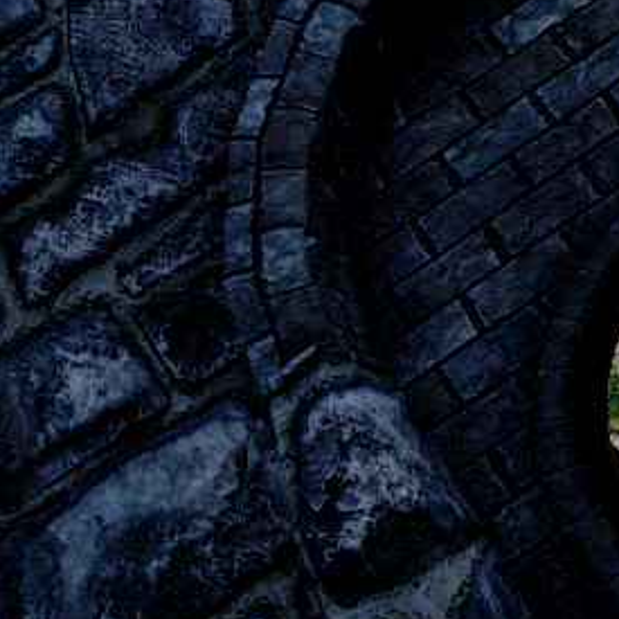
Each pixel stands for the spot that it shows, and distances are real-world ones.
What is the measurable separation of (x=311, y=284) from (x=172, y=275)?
56 cm

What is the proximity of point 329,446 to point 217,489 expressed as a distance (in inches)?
19.7

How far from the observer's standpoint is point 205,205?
8.95ft

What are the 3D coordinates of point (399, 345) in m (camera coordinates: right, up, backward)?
(0.37, -0.14, -2.89)

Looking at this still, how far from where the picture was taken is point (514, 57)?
2913 mm

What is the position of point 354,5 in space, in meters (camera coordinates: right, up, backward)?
(0.17, 1.11, -2.56)

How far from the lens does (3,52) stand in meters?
3.19

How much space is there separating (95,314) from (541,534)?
179 centimetres

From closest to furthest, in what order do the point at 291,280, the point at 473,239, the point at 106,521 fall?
the point at 291,280
the point at 106,521
the point at 473,239

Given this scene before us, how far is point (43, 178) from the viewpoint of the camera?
2997 mm

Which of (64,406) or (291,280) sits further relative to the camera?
(64,406)

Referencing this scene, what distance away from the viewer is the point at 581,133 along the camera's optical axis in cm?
275

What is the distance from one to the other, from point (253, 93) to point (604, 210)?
1410 millimetres

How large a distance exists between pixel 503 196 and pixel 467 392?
81 cm

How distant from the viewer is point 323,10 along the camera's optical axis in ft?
8.53

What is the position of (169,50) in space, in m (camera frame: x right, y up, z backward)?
(-0.52, 1.02, -2.91)

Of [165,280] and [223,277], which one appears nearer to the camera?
[223,277]

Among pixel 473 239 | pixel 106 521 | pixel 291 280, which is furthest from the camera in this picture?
pixel 473 239

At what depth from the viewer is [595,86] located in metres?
2.76

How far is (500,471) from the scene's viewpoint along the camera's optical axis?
266 cm

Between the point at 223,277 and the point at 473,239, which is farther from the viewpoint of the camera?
the point at 473,239

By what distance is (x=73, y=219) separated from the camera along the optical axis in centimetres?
291

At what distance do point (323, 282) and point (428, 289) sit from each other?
576mm
